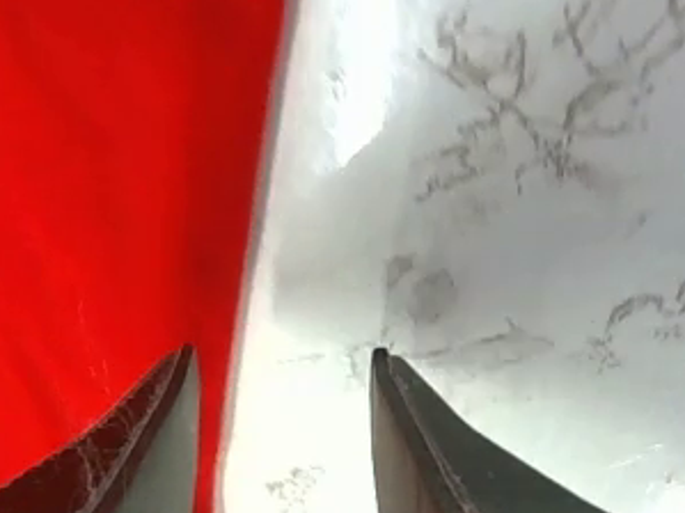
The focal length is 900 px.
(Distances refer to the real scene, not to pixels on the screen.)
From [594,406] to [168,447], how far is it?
7.4 cm

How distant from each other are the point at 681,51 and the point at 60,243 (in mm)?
113

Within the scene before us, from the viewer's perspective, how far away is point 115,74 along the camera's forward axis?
149 millimetres

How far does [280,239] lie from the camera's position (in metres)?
0.16

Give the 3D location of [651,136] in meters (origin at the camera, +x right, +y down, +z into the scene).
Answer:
(0.042, -0.017, 0.125)

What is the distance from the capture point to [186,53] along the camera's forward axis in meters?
0.14

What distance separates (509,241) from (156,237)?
0.06 meters

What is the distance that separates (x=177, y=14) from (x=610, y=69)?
66mm

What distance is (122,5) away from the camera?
14.2 centimetres

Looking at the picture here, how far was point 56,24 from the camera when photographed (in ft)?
0.49

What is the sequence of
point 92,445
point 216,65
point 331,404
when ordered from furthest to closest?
point 331,404
point 216,65
point 92,445

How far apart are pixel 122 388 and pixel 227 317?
32 millimetres

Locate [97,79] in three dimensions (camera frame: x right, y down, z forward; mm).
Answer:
(-42, -30, 150)

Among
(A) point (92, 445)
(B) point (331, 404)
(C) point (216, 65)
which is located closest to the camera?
(A) point (92, 445)

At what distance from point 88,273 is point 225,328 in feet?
0.09

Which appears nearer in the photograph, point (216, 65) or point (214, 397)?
point (216, 65)

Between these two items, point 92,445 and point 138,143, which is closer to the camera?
point 92,445

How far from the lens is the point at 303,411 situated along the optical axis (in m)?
0.17

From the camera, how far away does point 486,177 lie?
0.14m

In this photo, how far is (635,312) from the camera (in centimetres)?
13.9

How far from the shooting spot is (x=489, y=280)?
14.6 cm

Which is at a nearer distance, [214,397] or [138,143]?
[138,143]

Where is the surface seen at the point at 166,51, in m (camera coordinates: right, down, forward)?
(-0.029, -0.033, 0.145)
